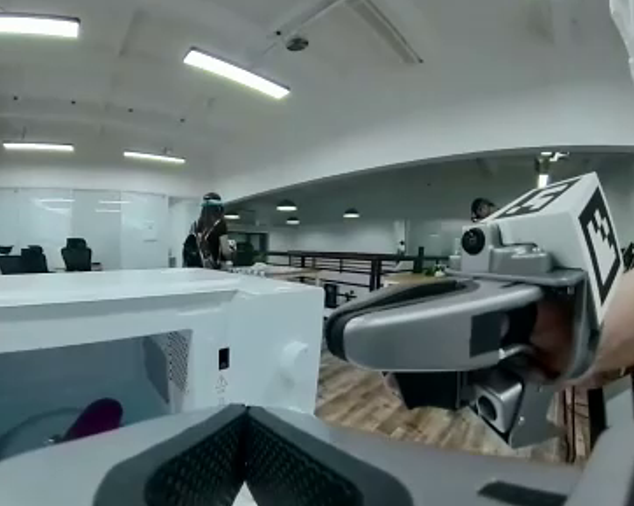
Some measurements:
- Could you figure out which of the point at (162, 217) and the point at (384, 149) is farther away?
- the point at (162, 217)
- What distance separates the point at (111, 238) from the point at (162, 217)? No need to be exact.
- 1.2 m
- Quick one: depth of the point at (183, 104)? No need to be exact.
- 4.1 m
